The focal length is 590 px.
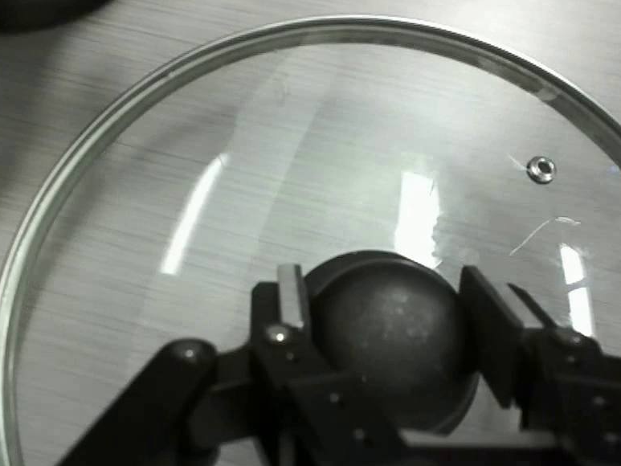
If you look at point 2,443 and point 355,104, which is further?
point 355,104

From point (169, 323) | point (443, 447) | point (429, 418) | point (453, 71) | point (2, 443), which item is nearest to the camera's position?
point (443, 447)

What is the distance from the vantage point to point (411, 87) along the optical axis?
0.277 m

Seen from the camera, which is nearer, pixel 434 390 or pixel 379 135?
pixel 434 390

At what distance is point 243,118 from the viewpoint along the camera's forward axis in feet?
0.890

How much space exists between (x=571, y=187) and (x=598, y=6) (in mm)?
93

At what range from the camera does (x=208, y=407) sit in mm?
110

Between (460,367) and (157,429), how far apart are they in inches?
3.53

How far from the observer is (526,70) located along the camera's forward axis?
0.235 m

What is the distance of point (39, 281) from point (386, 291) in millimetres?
170

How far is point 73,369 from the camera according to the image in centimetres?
24.9

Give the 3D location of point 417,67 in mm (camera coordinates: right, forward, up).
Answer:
(49, 279, 77)

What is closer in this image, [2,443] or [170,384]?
[170,384]

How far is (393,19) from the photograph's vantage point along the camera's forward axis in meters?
0.235

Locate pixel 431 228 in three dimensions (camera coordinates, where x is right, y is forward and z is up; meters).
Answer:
(0.053, 0.264, 0.002)

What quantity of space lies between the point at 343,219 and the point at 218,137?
69 mm

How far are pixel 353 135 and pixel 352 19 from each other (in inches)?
2.09

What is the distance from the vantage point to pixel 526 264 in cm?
26.1

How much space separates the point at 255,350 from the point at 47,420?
169 mm

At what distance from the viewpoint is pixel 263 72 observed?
0.905 ft

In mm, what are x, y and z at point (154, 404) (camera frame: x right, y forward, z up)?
(-27, 99, -29)

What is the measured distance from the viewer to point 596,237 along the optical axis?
26.5 centimetres

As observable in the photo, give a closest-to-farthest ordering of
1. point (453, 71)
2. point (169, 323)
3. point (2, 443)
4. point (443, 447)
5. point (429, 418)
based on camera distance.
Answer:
point (443, 447) → point (429, 418) → point (2, 443) → point (169, 323) → point (453, 71)
